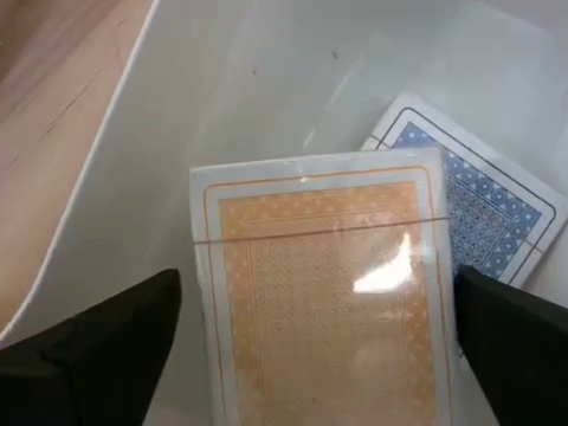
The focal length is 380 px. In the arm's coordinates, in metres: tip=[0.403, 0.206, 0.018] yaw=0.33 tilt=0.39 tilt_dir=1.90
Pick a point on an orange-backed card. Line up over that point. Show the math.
Orange-backed card: at (323, 295)
Spot straight below the gripper: (313, 283)
Error right in the image ≈ 0.002 m
Error up in the image ≈ -0.001 m
Image right, in the arm's axes = (cos(yaw), sin(yaw)) = (cos(0.33), sin(0.33)) = (0.946, 0.324)
Image up, in the arm's axes = (-sin(yaw), cos(yaw)) = (-0.324, 0.946)
Move = error right · image right + error up · image up = 0.002 · (0.946, 0.324) + (-0.001) · (-0.324, 0.946) = (0.002, 0.000) m
New position = tip + move = (0.403, 0.206) + (0.002, 0.000) = (0.405, 0.206) m
Length of the move = √(0.002² + 0.000²) = 0.002 m
Already lined up (within 0.02 m)? 0.002 < 0.02, so yes
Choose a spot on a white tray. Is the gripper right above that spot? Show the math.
White tray: at (168, 154)
Spot straight below the gripper: (313, 283)
Error right in the image ≈ -0.048 m
Error up in the image ≈ 0.042 m
Image right, in the arm's axes = (cos(yaw), sin(yaw)) = (cos(0.33), sin(0.33)) = (0.946, 0.324)
Image up, in the arm's axes = (-sin(yaw), cos(yaw)) = (-0.324, 0.946)
Move = error right · image right + error up · image up = -0.048 · (0.946, 0.324) + 0.042 · (-0.324, 0.946) = (-0.059, 0.024) m
New position = tip + move = (0.403, 0.206) + (-0.059, 0.024) = (0.344, 0.230) m
Length of the move = √((-0.059)² + 0.024²) = 0.064 m
Lined up (within 0.02 m)? 0.064 ≥ 0.02, so no
